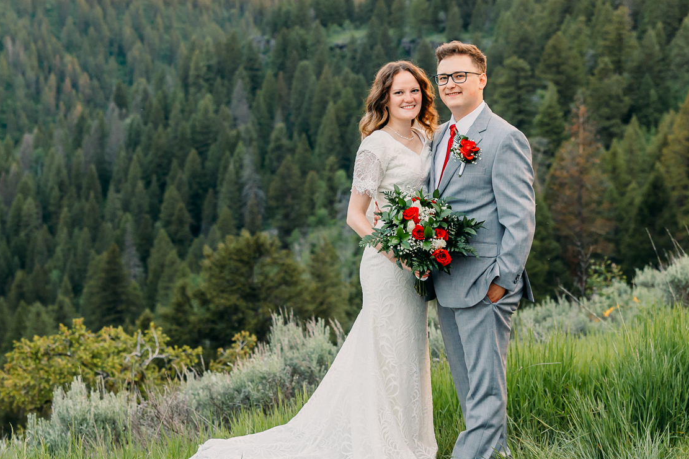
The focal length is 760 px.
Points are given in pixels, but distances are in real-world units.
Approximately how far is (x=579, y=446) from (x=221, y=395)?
3.92 metres

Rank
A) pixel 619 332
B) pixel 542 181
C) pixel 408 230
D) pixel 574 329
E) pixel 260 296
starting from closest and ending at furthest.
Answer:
pixel 408 230
pixel 619 332
pixel 574 329
pixel 260 296
pixel 542 181

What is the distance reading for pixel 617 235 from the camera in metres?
50.7

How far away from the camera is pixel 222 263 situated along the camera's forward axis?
1624 inches

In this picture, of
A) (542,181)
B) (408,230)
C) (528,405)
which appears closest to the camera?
(408,230)

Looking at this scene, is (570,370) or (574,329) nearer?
(570,370)

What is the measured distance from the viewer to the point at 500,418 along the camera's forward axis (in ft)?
14.2

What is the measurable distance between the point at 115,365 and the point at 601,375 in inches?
635

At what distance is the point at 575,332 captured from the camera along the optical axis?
8548 mm

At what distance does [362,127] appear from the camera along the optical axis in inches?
199

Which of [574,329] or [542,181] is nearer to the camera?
[574,329]

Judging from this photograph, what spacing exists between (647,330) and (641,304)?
93.6 inches

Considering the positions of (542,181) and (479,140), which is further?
(542,181)

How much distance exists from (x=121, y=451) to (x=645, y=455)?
315 cm

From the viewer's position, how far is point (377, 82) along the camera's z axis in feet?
16.1

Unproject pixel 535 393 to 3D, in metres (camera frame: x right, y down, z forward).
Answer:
(1.31, 1.12, 5.35)

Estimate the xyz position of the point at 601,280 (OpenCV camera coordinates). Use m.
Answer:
(8.25, 1.64, 25.06)

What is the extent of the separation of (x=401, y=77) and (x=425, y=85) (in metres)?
0.20

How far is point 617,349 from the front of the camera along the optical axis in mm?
5738

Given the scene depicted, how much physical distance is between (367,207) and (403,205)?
0.56 meters

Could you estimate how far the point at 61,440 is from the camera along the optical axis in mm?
6755

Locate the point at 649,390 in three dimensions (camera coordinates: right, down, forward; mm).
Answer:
(1970, 1040, 5069)

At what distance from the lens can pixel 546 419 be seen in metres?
5.19
